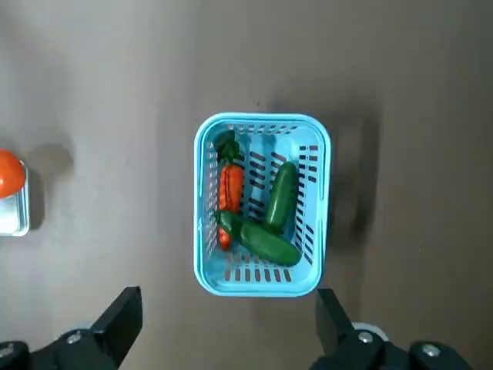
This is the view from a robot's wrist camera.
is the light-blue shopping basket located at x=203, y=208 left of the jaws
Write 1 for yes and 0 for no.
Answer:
1
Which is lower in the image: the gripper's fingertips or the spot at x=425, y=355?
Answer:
the spot at x=425, y=355
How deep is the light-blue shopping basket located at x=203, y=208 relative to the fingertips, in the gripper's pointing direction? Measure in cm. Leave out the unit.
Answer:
29.3
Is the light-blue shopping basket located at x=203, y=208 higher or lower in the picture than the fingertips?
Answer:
higher
